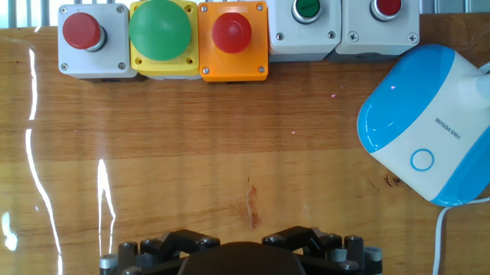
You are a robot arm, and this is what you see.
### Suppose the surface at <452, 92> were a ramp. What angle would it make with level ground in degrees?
6

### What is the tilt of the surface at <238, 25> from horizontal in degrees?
2

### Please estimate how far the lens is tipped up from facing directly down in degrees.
1

